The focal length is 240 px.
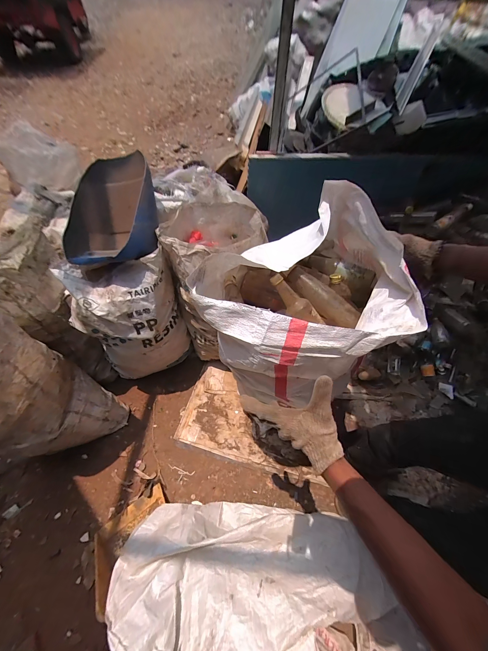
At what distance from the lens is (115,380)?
1.21 m

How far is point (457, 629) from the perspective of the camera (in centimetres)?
24.8

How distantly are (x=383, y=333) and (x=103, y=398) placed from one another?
110.8cm

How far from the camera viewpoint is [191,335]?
1.14 meters

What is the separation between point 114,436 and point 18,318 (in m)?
0.63

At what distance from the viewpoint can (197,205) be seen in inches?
36.59

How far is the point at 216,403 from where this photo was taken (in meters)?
1.18

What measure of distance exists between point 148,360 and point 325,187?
35.86 inches

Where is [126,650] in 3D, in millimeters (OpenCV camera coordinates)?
(-289, 803, 603)

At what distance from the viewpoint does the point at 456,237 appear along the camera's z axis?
113.1 centimetres

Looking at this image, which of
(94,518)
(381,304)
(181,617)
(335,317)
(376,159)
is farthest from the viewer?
(376,159)

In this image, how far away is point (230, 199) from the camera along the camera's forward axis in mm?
1133

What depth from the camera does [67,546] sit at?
91.1cm

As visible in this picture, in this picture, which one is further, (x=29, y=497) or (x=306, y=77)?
(x=306, y=77)

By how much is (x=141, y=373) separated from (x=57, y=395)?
366 millimetres

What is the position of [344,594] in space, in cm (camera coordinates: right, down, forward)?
(28.8, 76.9, 69.8)

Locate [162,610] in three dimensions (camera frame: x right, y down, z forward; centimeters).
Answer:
(-22.6, 79.2, 68.0)

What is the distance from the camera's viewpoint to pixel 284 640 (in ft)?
2.10

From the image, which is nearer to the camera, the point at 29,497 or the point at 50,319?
the point at 50,319

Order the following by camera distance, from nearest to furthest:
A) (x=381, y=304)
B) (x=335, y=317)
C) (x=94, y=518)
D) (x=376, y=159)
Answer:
(x=381, y=304) < (x=335, y=317) < (x=94, y=518) < (x=376, y=159)

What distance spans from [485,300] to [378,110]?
3.127 feet

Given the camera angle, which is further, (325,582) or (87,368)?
(87,368)

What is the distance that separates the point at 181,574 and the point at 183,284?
3.074ft
